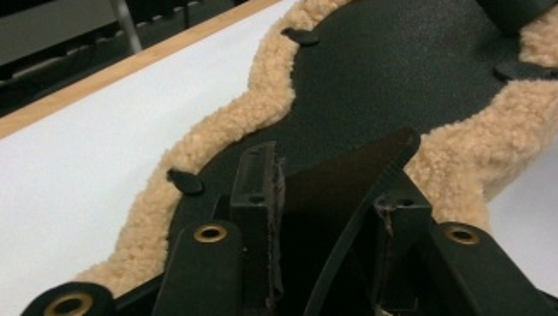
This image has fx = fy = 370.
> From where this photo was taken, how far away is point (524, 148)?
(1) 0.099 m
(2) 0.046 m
1
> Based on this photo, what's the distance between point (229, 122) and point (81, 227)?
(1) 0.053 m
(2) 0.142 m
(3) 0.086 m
2
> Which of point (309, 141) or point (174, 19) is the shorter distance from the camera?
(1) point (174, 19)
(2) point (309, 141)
2
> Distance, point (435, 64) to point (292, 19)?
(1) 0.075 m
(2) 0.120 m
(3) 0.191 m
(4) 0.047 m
1
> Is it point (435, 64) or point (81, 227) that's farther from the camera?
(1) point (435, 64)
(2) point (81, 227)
2
